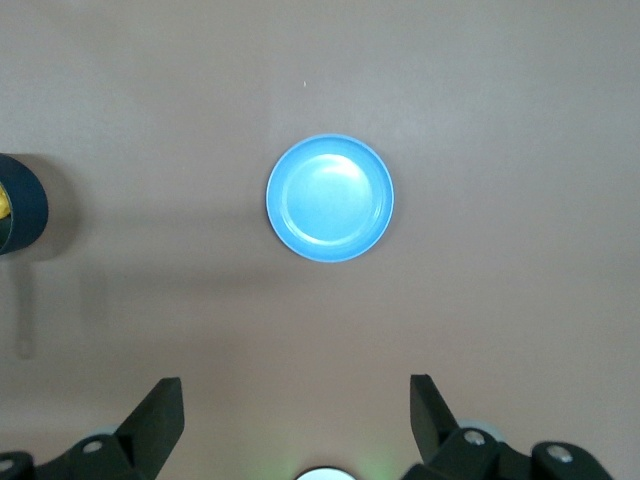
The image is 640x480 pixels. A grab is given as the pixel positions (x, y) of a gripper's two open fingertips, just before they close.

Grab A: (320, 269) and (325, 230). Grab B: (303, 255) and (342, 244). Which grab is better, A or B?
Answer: A

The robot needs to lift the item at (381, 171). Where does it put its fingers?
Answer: [[338, 230], [361, 260]]

